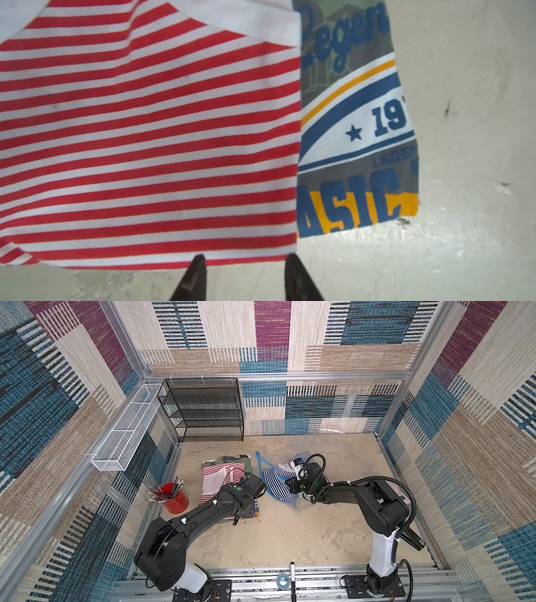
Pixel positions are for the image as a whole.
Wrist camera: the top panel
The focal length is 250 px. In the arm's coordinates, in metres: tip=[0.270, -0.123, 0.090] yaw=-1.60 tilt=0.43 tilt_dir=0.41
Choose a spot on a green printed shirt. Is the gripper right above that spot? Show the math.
Green printed shirt: at (339, 33)
Where the gripper would land: (261, 218)
Offset right in the picture ≈ 0.038 m
Offset up in the picture ≈ 0.089 m
Picture right, in the arm's axes = (cos(yaw), sin(yaw)) = (cos(-1.60), sin(-1.60)) = (-0.029, -1.000)
Picture up, in the arm's axes = (-sin(yaw), cos(yaw)) = (1.000, -0.029)
Move = offset right × picture right + offset up × picture up = 0.038 × (-0.029, -1.000) + 0.089 × (1.000, -0.029) = (0.088, -0.041) m
New position = tip + move = (0.270, -0.123) + (0.088, -0.041) = (0.358, -0.164) m
Length of the move = √(0.088² + (-0.041)²) = 0.097 m
Lined up (within 0.02 m)? 0.097 ≥ 0.02, so no
